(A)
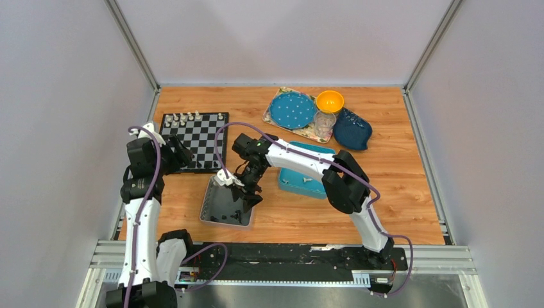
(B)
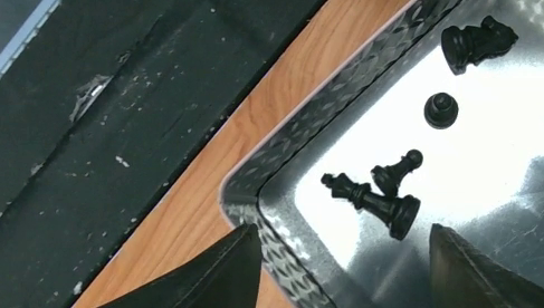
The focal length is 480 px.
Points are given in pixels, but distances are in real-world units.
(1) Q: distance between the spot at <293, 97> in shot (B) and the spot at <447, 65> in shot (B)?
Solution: about 3 inches
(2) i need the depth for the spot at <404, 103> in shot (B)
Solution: about 9 inches
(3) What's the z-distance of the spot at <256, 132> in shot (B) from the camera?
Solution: about 10 inches
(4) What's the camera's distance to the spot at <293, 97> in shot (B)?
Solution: about 10 inches
